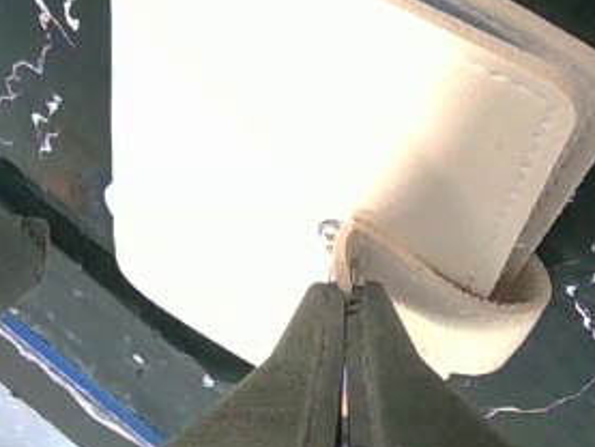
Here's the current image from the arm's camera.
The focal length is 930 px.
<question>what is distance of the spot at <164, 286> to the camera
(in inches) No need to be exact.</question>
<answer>Maybe 8 inches.</answer>
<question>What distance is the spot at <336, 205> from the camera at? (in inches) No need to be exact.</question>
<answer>I'd say 6 inches.</answer>
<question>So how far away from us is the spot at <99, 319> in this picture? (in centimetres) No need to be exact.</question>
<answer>Its depth is about 28 centimetres.</answer>
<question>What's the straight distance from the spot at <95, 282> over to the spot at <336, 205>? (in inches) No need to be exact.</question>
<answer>Somewhere around 6 inches.</answer>
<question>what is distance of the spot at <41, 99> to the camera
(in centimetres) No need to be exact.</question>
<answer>Depth: 21 centimetres.</answer>
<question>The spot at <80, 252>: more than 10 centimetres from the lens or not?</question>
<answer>Yes.</answer>
